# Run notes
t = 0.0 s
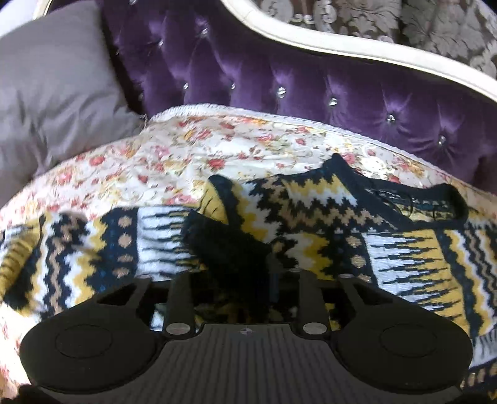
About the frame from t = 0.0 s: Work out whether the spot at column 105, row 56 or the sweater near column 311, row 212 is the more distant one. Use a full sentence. Of the spot at column 105, row 56 and the sweater near column 311, row 212, the more remote from the camera is the spot at column 105, row 56.
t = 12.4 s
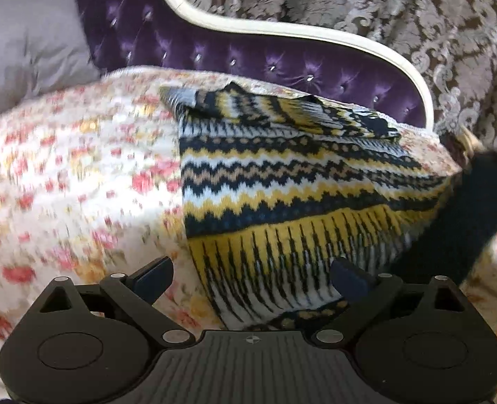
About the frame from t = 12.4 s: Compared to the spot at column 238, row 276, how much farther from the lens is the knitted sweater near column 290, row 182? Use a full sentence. The range offset of the knitted sweater near column 290, row 182 beyond the spot at column 238, row 276 is 2.4 inches.
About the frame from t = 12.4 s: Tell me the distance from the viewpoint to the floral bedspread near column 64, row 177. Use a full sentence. The camera depth at the floral bedspread near column 64, row 177 is 8.7 inches.
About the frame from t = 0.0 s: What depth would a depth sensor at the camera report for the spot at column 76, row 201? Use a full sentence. The spot at column 76, row 201 lies at roughly 8.4 inches from the camera.
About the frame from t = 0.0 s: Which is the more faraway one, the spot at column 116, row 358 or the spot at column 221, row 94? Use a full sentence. Comparing the spot at column 116, row 358 with the spot at column 221, row 94, the object at greater depth is the spot at column 221, row 94.
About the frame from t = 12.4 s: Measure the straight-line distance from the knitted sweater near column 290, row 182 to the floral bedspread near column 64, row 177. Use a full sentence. The straight-line distance between the knitted sweater near column 290, row 182 and the floral bedspread near column 64, row 177 is 9.2 inches.
